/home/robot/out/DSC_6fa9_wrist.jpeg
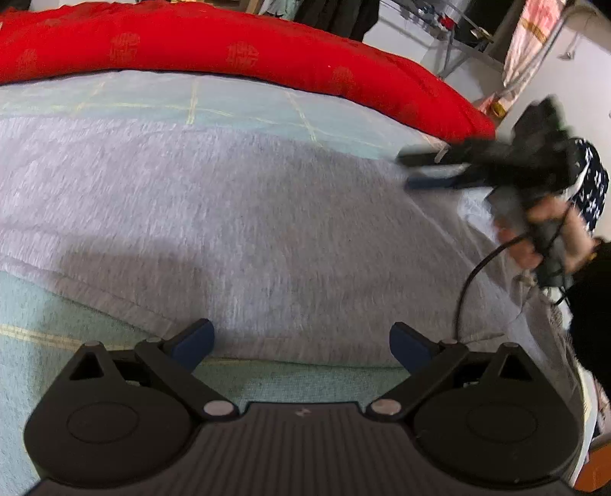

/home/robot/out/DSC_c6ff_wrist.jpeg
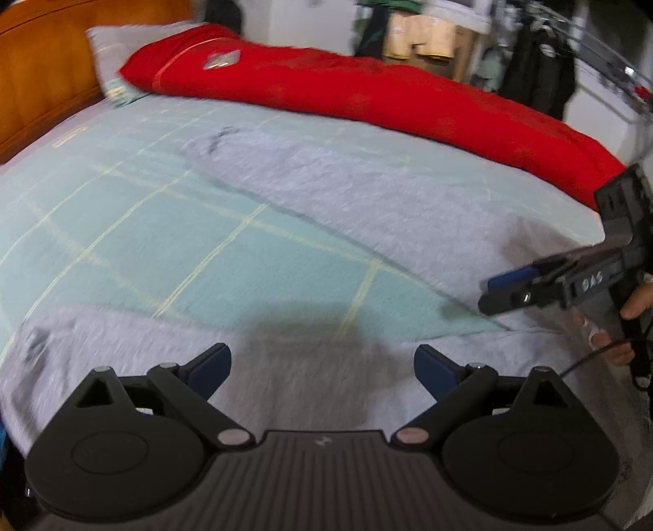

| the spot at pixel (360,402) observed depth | 0.22 m |
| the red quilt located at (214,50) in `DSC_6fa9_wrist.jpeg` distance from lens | 0.35 m |
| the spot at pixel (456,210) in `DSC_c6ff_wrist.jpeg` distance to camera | 0.41 m |
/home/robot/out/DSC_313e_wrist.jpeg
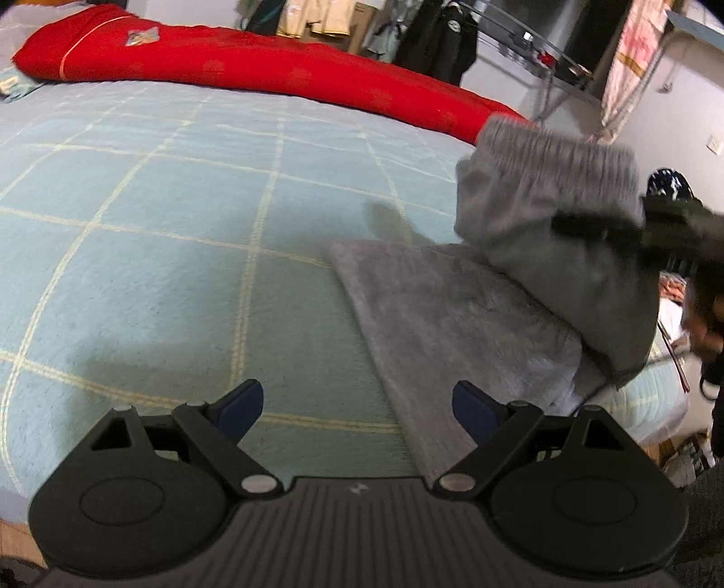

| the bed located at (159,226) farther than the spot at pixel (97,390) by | 0.10 m |
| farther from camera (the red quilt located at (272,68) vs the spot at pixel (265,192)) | the red quilt located at (272,68) |
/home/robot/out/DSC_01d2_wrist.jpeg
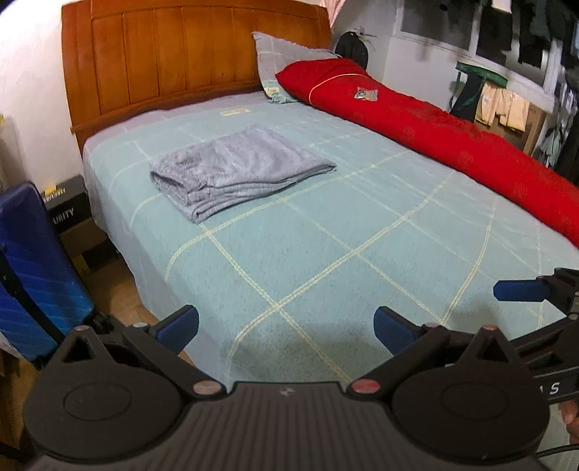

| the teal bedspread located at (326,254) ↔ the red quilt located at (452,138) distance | 0.64 m |
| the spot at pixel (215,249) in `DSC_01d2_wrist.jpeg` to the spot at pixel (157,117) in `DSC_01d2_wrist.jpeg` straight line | 0.72 m |
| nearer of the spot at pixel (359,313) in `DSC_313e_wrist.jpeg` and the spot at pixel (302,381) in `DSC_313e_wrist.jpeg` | the spot at pixel (302,381) in `DSC_313e_wrist.jpeg` |
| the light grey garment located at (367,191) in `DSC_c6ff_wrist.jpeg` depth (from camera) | 0.41 m |
